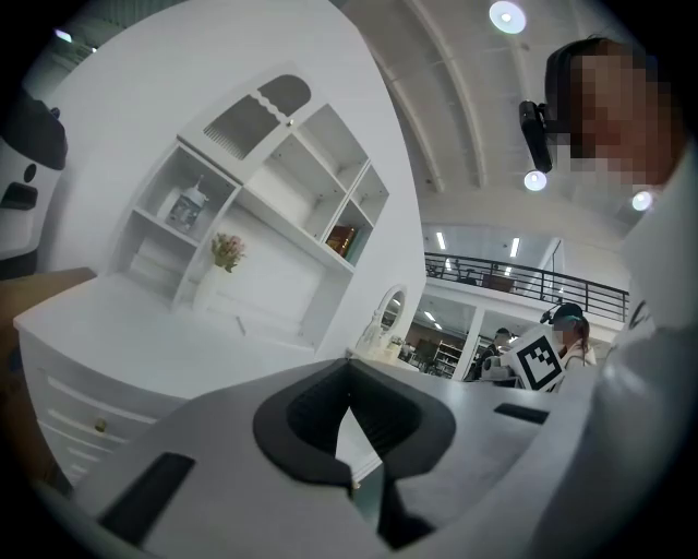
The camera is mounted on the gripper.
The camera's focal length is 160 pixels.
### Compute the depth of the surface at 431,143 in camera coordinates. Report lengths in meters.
~3.459 m

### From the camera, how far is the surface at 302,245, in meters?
~0.830 m

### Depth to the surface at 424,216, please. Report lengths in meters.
~4.808 m

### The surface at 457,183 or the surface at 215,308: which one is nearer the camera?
the surface at 215,308

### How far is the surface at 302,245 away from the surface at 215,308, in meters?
~0.525 m

